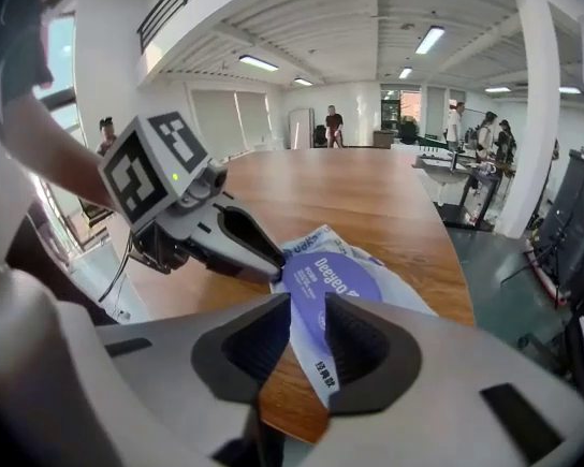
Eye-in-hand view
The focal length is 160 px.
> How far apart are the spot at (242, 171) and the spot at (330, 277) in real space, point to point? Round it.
Approx. 0.63 m
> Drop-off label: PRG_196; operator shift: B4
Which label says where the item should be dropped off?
PRG_196
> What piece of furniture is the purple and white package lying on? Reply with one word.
Table
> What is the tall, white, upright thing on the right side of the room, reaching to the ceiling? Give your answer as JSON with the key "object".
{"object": "pillar"}
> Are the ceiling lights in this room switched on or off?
The ceiling lights are switched on.
